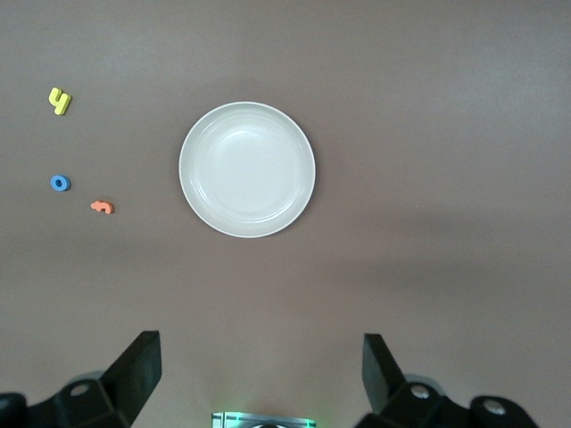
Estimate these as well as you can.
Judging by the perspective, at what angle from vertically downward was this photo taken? 15 deg
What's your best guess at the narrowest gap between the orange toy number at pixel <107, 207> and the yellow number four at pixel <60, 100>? 134 mm
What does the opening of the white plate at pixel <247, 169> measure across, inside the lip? 187 mm
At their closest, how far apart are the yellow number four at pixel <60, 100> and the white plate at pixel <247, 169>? 181 mm
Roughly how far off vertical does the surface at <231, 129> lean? 81 deg
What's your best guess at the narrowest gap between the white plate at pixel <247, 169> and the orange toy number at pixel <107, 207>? 124 mm
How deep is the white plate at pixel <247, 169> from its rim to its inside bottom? 17 mm
